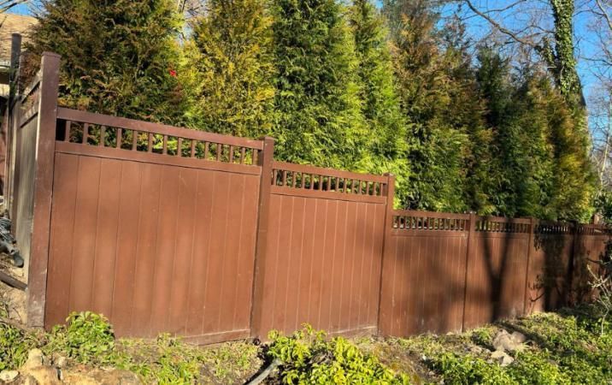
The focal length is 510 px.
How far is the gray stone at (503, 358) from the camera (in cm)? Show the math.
Edges: (492, 351), (510, 363)
True size ~ 25.1 cm
Apparent size = sqrt((510 - 492)**2 + (363 - 351)**2) = 22 px
Depth = focal length * true size / apparent size = 510 * 25.1 / 22 = 581.9 cm
